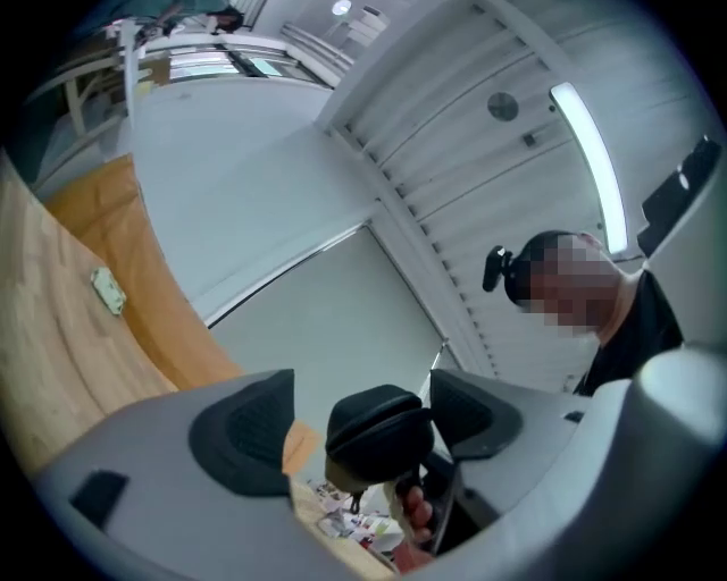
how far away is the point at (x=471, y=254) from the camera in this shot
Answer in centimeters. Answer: 160.5 cm
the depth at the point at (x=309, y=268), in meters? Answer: 1.197 m
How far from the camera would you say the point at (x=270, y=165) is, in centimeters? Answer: 98.0 cm
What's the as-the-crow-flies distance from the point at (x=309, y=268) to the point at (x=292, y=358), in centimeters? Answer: 62.2 cm
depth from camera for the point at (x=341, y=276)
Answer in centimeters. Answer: 135.5 cm
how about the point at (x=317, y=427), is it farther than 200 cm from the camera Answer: nope
